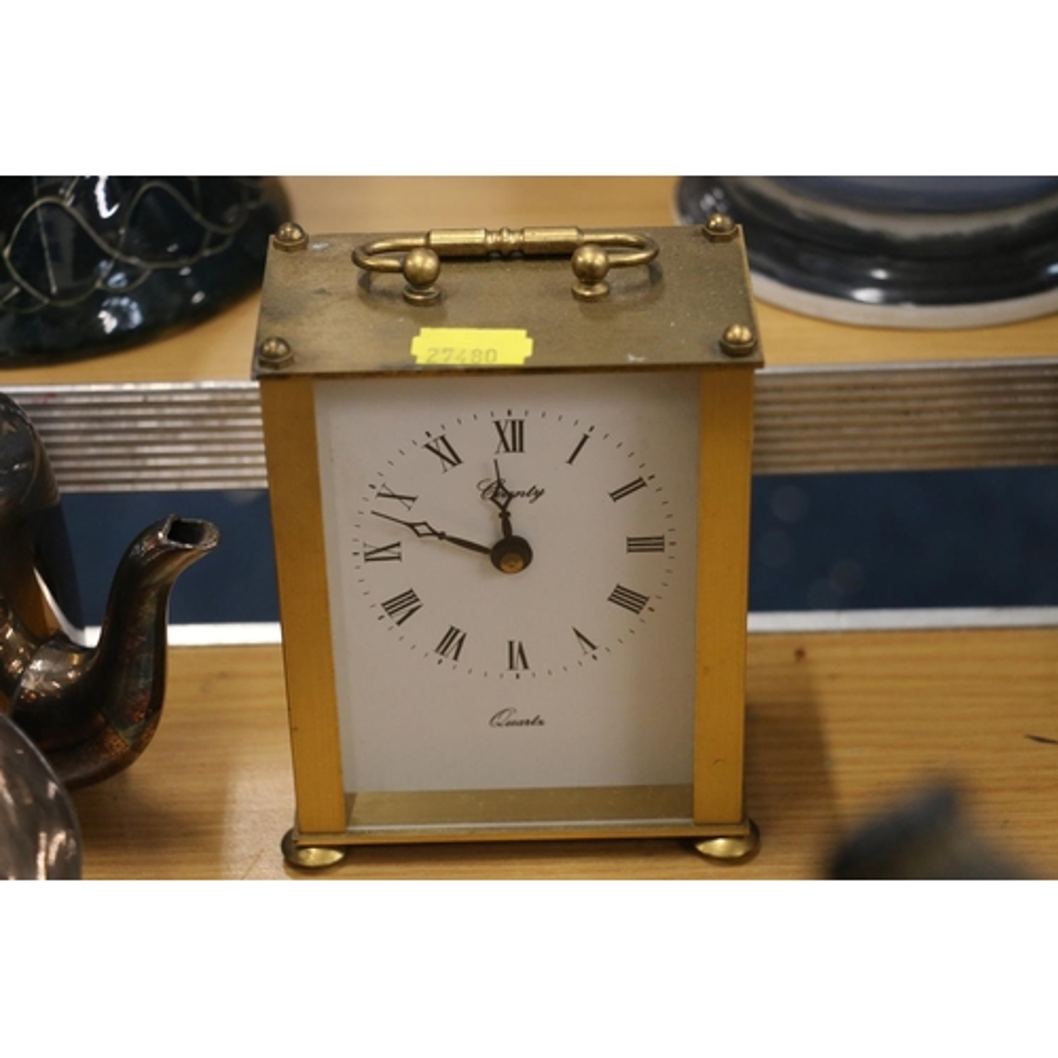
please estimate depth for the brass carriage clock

around 26.0in

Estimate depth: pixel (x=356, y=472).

around 25.8in

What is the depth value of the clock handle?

around 26.2in

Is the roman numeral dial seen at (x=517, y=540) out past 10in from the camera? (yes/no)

yes

